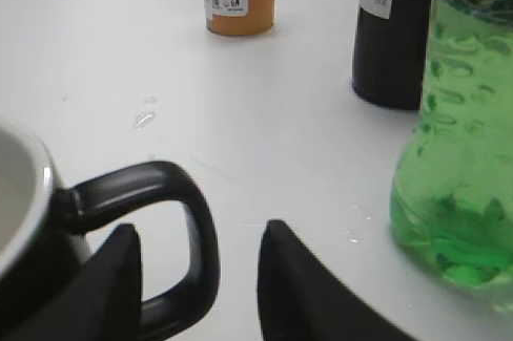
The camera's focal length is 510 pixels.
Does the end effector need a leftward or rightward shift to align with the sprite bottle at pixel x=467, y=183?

right

